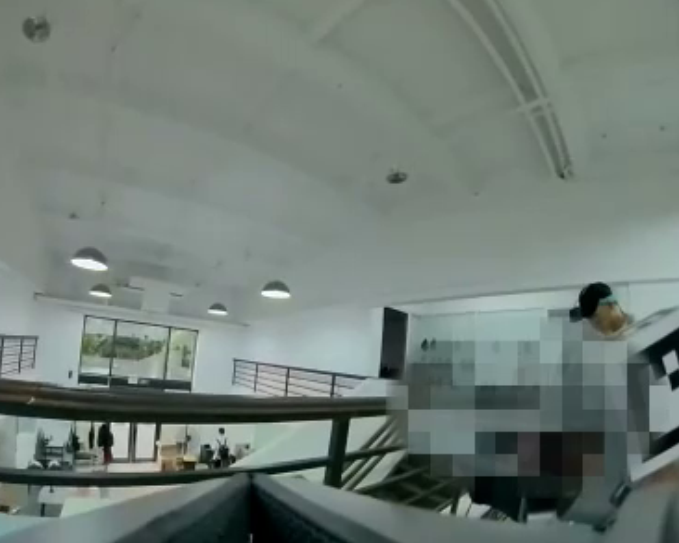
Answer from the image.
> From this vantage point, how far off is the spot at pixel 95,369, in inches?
192.6 inches
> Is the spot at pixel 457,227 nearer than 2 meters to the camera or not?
No
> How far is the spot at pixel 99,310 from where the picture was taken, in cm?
532.5 centimeters
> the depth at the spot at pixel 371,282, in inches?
197.1 inches
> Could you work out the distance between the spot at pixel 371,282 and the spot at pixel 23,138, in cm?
563.3 centimeters
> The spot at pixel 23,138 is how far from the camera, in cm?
205.5 centimeters
